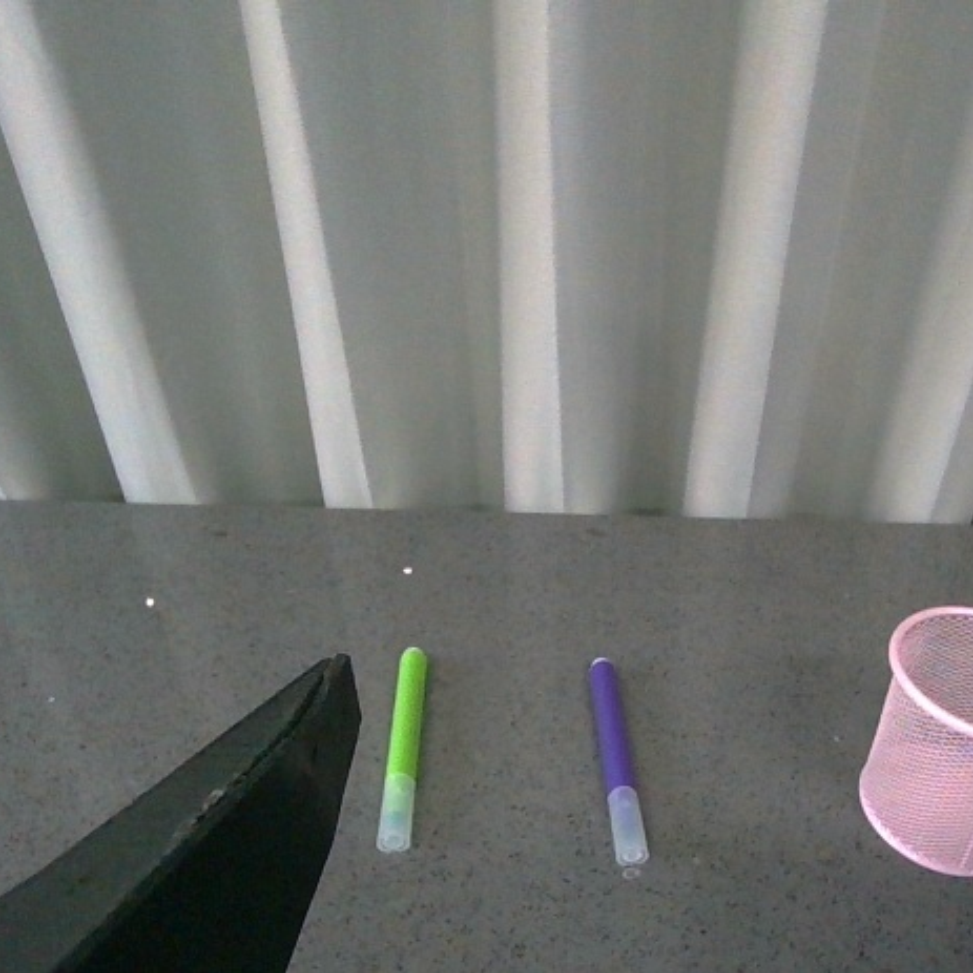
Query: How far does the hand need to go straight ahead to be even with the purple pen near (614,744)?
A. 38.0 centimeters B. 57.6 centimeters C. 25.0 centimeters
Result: C
